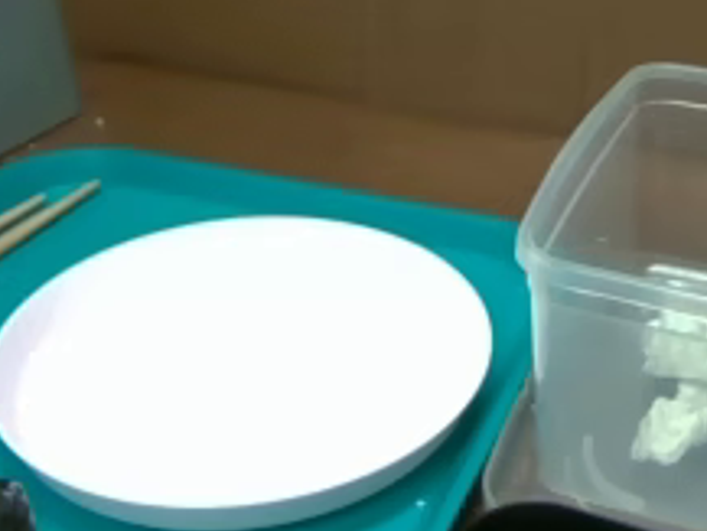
(1) What is the depth separation between the point at (131, 519) and the point at (692, 37), the farther of the two?
Solution: roughly 8.3 inches
(2) How far back from the lens is the point at (213, 171)?
Solution: roughly 22.2 inches
(3) More than 25 inches between the camera and the point at (597, 190)?
Solution: no
(4) Which has more distance from the camera: the point at (555, 190) or the point at (373, 428)?
Solution: the point at (373, 428)
